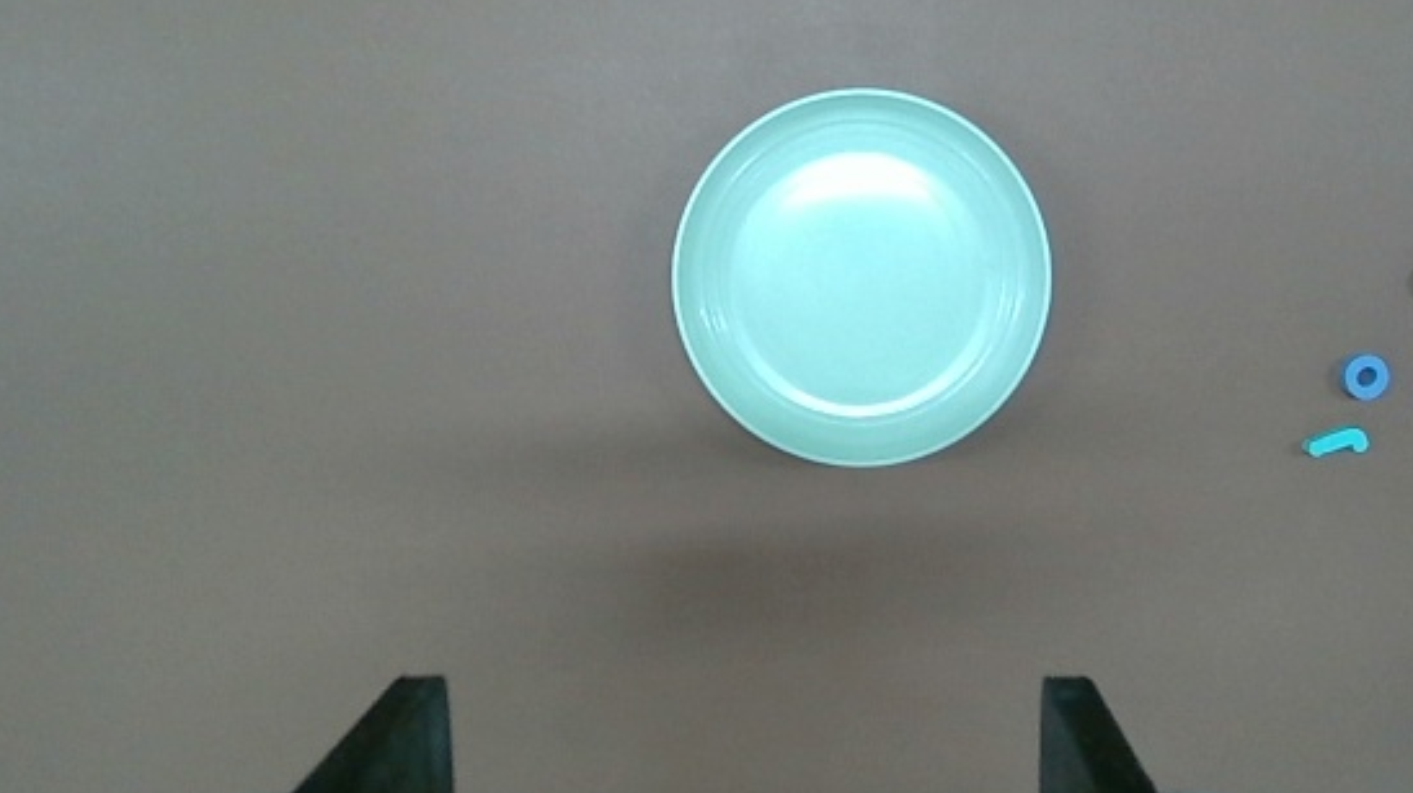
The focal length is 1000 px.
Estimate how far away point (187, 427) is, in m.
0.55
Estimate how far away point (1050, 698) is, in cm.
14.3
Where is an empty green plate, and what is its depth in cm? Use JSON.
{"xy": [861, 277], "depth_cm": 54.3}
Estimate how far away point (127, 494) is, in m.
0.55
